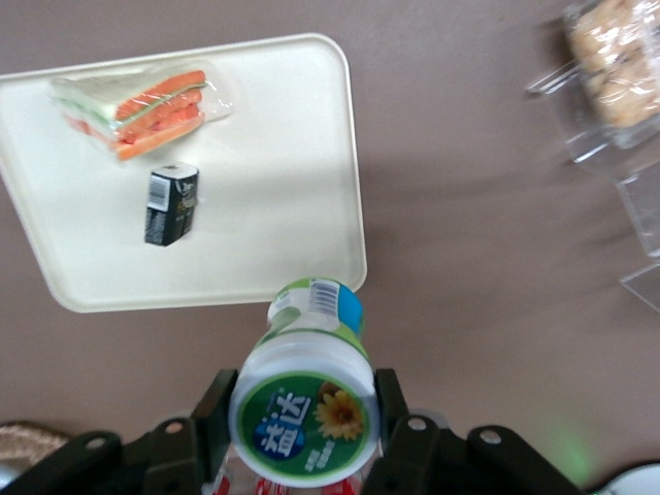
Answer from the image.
Estimate how far from the lens the tray near 268,206 is. [cm]
=> 42.8 cm
Not the pixel distance, the real one: how far is the spot at pixel 425,382 from the spot at pixel 335,341? [cm]
=> 39.8 cm
Give the pixel coordinates of the green gum.
=> 306,407
Is the spot at pixel 99,390 at less than 90 cm from the camera? (yes/no)
=> yes
